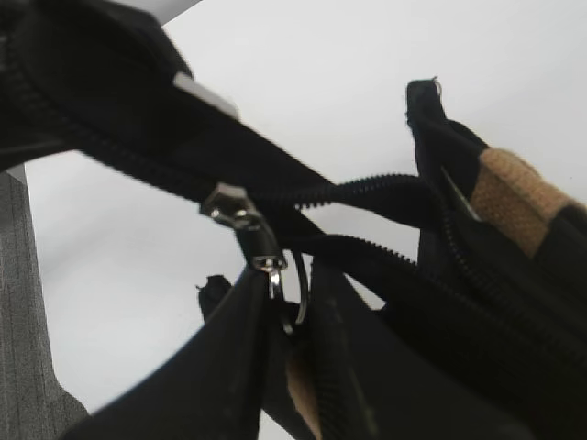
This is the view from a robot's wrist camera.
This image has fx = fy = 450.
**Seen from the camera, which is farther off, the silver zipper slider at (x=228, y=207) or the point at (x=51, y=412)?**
point at (x=51, y=412)

